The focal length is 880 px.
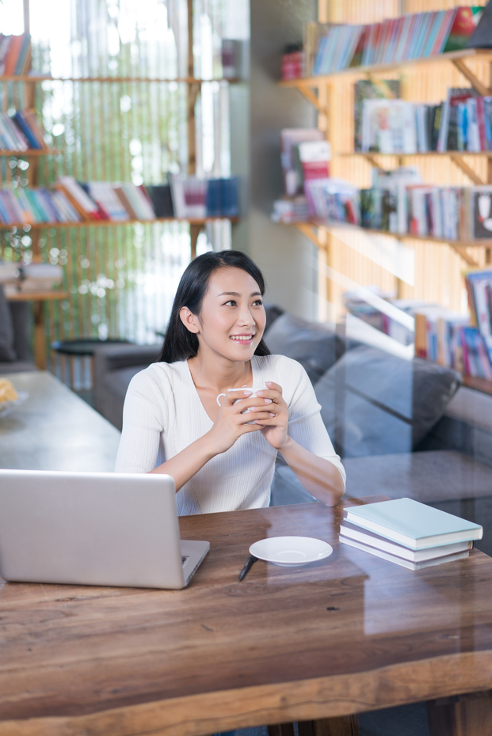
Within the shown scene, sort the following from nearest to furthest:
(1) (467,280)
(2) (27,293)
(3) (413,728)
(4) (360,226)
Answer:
(3) (413,728), (1) (467,280), (4) (360,226), (2) (27,293)

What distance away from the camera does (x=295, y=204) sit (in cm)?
356

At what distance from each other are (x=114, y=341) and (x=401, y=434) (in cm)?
202

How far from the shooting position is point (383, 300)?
2640 millimetres

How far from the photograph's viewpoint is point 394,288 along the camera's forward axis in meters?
2.68

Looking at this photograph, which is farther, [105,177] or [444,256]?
[105,177]

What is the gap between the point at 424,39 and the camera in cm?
267

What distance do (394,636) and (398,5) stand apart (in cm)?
232

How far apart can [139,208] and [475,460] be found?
2.50m

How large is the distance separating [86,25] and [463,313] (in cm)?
263

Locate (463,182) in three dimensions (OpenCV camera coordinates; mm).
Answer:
(645, -550, 2607)

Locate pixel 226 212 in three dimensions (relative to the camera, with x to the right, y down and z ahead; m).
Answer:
(-0.09, -0.74, 4.19)

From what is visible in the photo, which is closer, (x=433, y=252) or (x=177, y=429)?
(x=177, y=429)

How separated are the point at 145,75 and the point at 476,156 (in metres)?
2.38

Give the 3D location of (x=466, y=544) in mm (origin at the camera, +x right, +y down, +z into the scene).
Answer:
(309, 247, 1237)

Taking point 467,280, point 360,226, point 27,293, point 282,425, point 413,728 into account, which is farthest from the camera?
point 27,293

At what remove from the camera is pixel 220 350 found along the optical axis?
1.54m

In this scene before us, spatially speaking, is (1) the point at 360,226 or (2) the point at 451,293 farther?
(1) the point at 360,226

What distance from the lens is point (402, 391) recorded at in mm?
2491

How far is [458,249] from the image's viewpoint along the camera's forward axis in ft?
8.39

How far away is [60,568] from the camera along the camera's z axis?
1135 mm

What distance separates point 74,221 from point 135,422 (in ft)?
9.65

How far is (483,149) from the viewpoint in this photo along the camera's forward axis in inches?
94.9
